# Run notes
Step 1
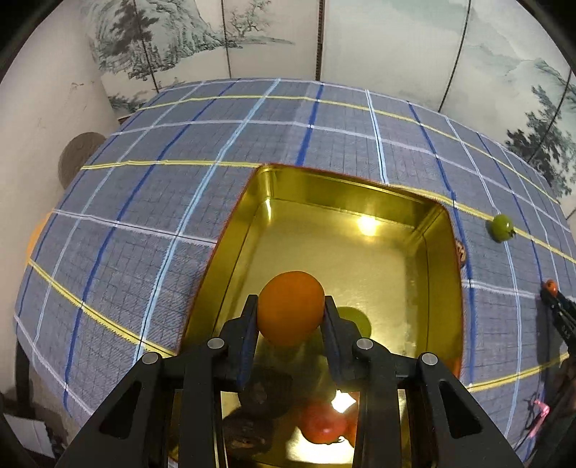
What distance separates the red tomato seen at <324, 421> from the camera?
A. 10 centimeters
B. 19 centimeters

A. 10 centimeters

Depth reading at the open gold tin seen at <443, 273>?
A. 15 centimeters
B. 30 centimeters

A. 15 centimeters

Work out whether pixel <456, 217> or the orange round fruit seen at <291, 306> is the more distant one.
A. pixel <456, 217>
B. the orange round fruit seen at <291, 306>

A. pixel <456, 217>

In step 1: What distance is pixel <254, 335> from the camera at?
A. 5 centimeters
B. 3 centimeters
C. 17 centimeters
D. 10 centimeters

D. 10 centimeters

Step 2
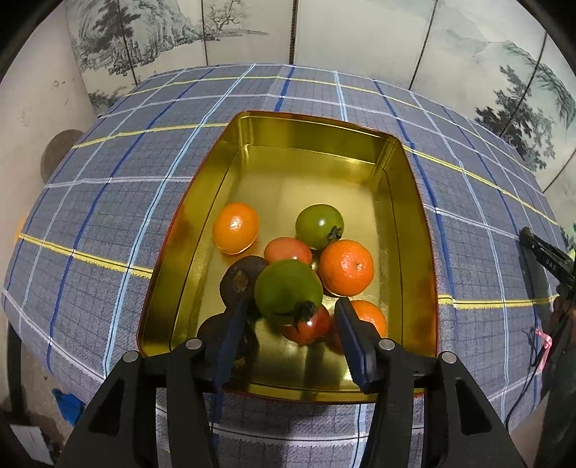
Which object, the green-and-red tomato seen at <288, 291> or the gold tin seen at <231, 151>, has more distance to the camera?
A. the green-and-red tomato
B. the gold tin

B. the gold tin

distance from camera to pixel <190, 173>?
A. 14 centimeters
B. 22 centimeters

B. 22 centimeters

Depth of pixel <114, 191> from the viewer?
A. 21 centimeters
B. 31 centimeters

A. 21 centimeters

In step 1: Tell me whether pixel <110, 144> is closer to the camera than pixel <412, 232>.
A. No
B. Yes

A. No

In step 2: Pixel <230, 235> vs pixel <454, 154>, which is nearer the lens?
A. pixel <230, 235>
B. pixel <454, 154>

A. pixel <230, 235>

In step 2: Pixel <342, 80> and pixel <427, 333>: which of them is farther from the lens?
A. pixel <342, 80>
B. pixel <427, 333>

A. pixel <342, 80>

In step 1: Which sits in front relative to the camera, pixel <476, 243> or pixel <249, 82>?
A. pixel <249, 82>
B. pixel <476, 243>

B. pixel <476, 243>

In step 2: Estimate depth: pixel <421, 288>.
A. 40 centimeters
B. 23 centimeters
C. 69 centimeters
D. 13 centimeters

D. 13 centimeters

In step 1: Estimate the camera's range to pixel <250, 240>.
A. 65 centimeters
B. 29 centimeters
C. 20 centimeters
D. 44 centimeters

C. 20 centimeters

